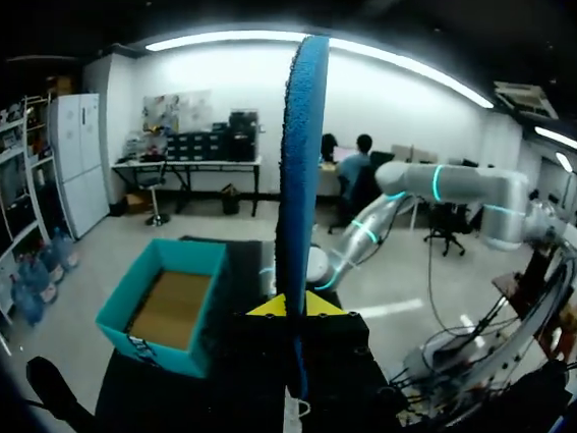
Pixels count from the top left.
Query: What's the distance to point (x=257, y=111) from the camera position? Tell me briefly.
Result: It's about 275 cm away.
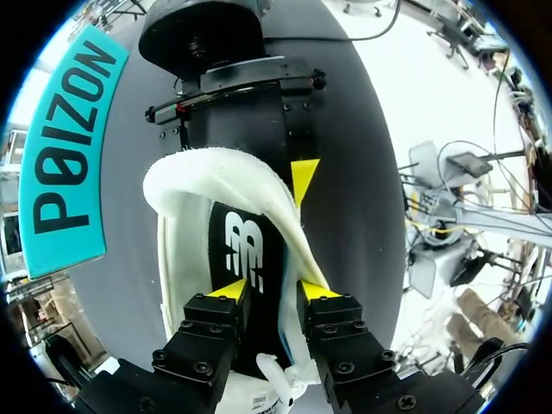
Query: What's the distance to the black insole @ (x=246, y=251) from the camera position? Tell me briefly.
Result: It's about 13 cm away.
